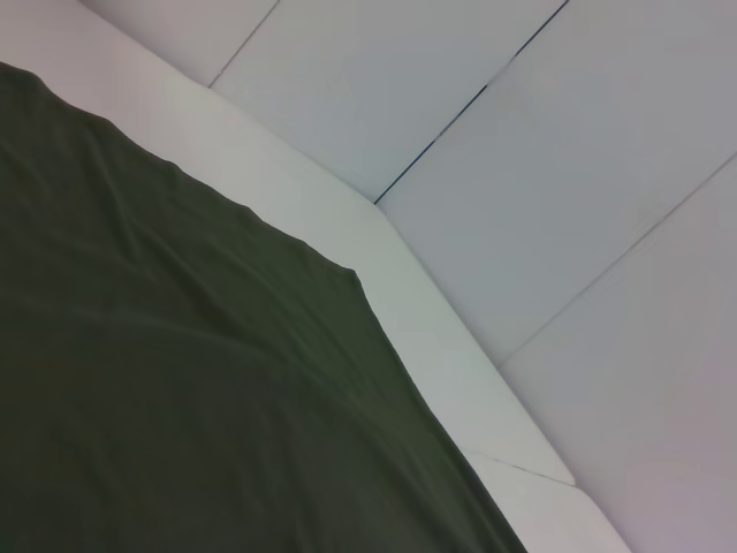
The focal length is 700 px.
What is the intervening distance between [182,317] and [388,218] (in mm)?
799

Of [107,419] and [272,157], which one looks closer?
[107,419]

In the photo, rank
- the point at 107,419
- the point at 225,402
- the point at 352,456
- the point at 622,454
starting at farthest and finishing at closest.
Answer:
the point at 622,454 > the point at 352,456 > the point at 225,402 > the point at 107,419

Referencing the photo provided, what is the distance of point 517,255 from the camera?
3.405 ft

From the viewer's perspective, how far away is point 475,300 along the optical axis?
3.471 ft

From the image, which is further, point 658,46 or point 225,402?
point 658,46

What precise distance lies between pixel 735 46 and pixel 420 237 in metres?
0.51

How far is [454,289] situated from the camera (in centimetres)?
108.6

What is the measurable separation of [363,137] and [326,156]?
0.07 metres

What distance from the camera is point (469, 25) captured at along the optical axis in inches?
41.77

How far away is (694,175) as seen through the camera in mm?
915

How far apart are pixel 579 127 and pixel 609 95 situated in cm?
6.0

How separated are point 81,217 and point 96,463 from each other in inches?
7.75

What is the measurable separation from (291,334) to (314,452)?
127 mm

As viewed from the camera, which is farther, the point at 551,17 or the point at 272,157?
the point at 551,17

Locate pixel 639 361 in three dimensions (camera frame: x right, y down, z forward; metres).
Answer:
(0.347, 0.100, 0.883)

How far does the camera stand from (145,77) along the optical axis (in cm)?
77.3

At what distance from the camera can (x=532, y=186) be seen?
3.475 feet

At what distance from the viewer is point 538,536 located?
24.78 inches

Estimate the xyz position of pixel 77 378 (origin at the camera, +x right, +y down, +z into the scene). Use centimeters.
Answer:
(-13.3, 4.6, 33.2)

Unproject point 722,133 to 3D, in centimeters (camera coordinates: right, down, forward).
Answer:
(46.4, -19.0, 91.0)

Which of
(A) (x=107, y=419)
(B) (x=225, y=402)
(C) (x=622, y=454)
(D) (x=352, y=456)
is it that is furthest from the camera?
(C) (x=622, y=454)

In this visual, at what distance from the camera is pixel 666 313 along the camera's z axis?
882 millimetres
